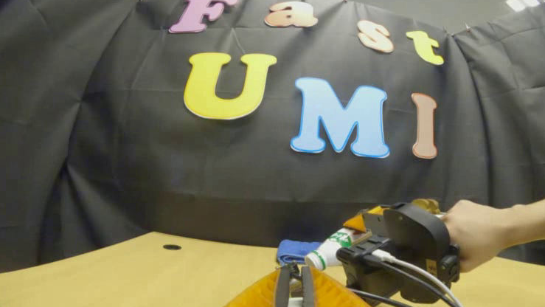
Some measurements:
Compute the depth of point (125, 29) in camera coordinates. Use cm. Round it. 93 centimetres
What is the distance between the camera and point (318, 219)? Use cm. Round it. 79 centimetres
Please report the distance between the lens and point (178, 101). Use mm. 857 millimetres
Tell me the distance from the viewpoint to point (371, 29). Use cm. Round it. 98 centimetres
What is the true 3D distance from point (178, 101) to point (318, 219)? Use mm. 732 millimetres
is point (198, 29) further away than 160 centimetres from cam No
